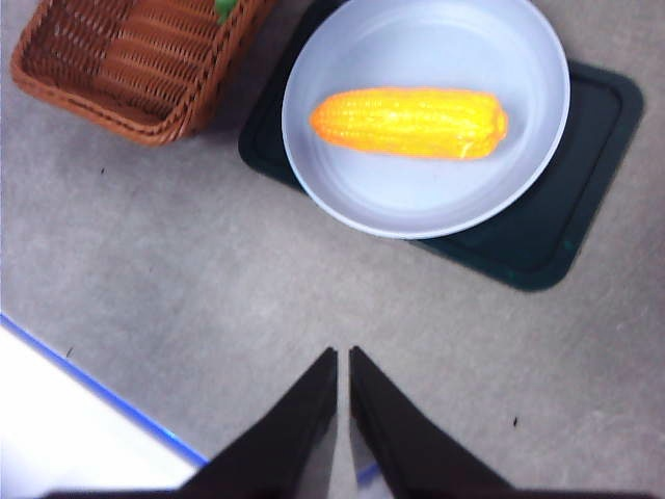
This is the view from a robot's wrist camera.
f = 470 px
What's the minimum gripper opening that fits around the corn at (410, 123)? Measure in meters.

0.044m

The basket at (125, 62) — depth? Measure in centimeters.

43.1cm

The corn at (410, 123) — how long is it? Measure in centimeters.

13.7cm

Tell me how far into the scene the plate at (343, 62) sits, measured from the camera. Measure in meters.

0.369m

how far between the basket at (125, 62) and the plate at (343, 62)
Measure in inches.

8.3in

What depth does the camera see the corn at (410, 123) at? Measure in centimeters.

30.8cm

